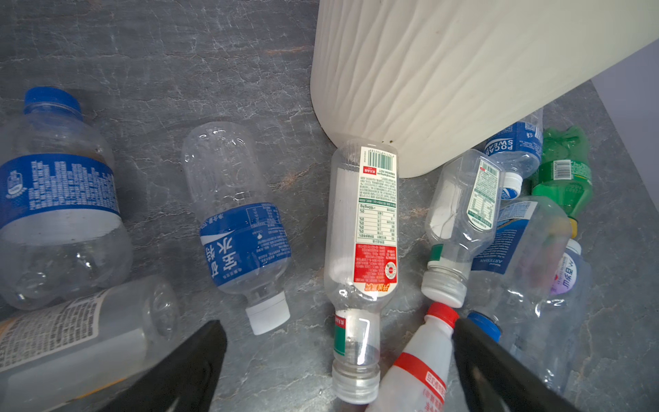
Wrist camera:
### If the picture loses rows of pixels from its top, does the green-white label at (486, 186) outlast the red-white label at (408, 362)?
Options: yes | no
no

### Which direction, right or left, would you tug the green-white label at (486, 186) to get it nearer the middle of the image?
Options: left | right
left

